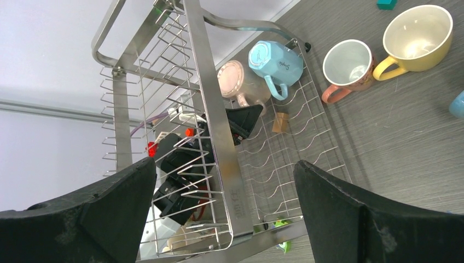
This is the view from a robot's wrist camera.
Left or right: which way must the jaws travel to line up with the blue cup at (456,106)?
right

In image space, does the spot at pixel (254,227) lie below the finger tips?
yes

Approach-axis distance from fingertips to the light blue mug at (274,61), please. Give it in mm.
about 331 mm

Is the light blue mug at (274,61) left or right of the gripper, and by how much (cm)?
9.5 cm right

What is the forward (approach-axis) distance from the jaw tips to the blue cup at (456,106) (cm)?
about 15.2 cm

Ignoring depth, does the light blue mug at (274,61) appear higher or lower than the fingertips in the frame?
higher

